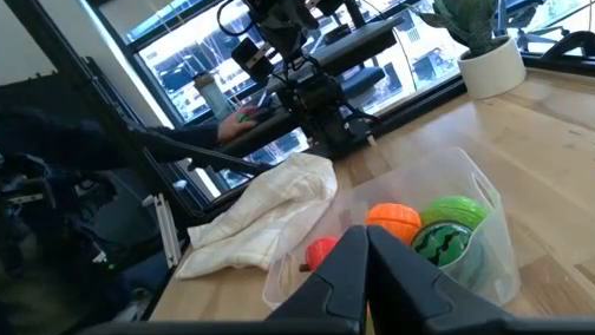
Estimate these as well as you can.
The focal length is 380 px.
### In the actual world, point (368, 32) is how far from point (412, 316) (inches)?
Approximately 46.1 inches

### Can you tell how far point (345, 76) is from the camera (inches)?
Approximately 45.1 inches

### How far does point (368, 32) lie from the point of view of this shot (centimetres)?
Approximately 113.3 centimetres

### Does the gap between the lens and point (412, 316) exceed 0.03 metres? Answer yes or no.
Yes

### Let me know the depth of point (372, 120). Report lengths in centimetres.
Approximately 76.5 centimetres

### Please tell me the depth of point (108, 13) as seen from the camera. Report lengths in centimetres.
Approximately 303.9 centimetres

